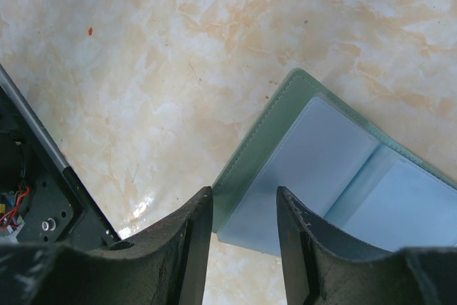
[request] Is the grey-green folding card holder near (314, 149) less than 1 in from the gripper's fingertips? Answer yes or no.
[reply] no
